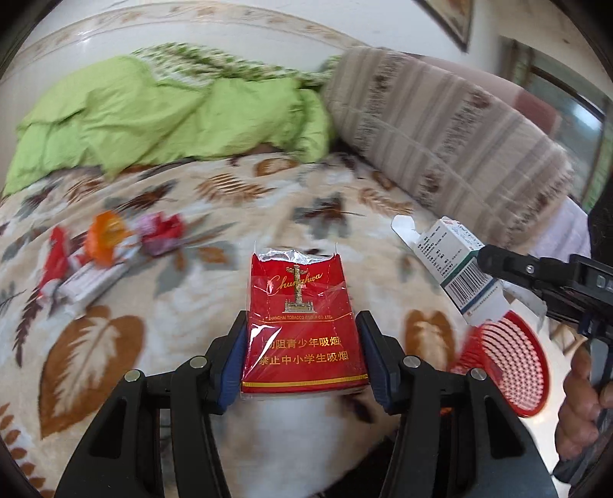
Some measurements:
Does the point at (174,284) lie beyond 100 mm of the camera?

yes

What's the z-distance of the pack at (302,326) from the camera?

106 mm

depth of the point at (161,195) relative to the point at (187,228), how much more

55 mm

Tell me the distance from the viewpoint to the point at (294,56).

774 mm

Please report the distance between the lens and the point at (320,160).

643 mm

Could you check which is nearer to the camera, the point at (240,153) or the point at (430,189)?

the point at (430,189)

